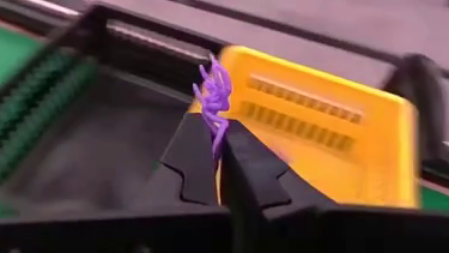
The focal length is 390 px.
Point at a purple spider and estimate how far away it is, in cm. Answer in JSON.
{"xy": [217, 125], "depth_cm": 10.0}
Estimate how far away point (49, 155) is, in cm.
24.8
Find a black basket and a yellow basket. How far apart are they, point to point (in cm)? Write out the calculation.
Black basket: pixel (60, 143), depth ≈ 25.5 cm
Yellow basket: pixel (334, 125), depth ≈ 24.8 cm
Gap in the image plane ≈ 17.8 cm
Depth gap = 25.5 − 24.8 = 0.7 cm
Straight-line distance = √(gap in the image plane² + depth gap²) = √(17.8² + 0.7²) = 17.8 cm
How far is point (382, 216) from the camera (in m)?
0.036
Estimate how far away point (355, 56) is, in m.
1.583
